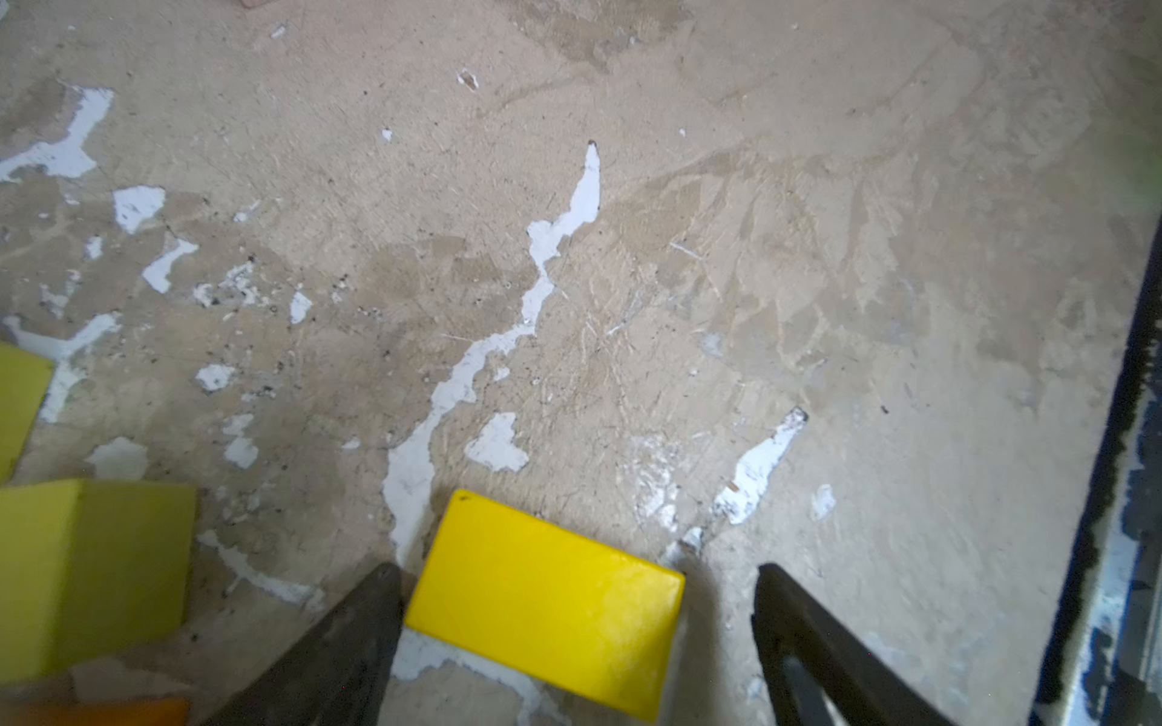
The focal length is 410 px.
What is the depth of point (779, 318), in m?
0.140
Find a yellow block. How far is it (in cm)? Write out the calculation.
Location: (538, 598)
Opposite edges: (429, 556), (669, 649)
Span in pixels = √((669 − 429)² + (649 − 556)²) = 257 px
Actual span ≈ 5.9 cm
Depth = focal length × actual span / span in pixels = 410 × 5.9 / 257 = 9.4 cm
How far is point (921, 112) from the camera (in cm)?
18.4
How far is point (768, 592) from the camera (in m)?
0.088
